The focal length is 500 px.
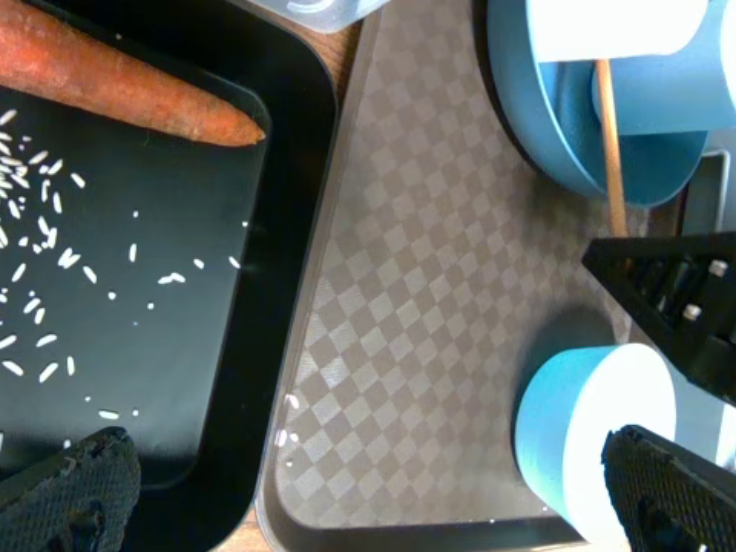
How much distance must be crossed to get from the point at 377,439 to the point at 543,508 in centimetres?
15.3

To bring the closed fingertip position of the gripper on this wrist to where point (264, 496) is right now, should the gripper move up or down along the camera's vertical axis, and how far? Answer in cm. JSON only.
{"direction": "down", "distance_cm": 5.9}

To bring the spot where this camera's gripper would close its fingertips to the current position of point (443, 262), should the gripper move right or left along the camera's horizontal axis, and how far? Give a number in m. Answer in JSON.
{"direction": "right", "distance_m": 0.042}

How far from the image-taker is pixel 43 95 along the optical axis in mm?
156

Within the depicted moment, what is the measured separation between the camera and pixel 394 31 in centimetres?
24.4

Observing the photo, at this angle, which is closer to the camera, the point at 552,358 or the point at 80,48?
the point at 80,48

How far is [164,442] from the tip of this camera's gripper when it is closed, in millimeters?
127

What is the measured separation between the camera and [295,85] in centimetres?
19.1

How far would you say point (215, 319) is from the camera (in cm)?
20.1

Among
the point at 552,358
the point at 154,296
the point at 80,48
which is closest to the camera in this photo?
the point at 80,48

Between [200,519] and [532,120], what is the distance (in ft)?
0.780

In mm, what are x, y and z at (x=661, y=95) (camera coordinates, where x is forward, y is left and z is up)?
(288, -172, 105)

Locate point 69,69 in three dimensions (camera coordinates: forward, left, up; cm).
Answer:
(15.3, 9.2, 6.4)

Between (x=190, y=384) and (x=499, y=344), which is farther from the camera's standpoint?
(x=499, y=344)

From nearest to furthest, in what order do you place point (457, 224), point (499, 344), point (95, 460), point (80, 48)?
point (95, 460) < point (80, 48) < point (457, 224) < point (499, 344)

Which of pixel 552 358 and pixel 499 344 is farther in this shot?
pixel 552 358

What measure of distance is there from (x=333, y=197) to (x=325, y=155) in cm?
4.4

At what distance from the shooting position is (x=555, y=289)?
324 millimetres

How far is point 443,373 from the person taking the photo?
272 millimetres

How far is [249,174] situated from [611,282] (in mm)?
176

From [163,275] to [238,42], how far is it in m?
0.090

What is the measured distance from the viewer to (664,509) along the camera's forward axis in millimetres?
79

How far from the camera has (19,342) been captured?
0.164 meters

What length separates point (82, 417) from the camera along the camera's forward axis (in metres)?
0.176

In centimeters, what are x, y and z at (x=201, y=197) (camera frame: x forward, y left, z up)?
(19.5, 6.5, 3.1)

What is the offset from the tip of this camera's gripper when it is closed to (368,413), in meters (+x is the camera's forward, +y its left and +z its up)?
(0.150, -0.001, -0.034)
